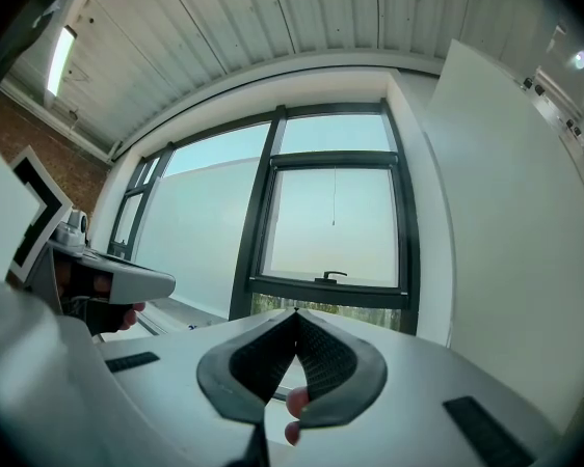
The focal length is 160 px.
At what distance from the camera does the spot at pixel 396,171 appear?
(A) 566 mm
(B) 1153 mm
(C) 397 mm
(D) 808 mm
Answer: D
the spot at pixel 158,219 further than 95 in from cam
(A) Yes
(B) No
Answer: B
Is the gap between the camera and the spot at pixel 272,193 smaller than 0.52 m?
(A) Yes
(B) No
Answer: B
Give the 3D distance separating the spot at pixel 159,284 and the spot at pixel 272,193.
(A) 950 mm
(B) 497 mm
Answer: A
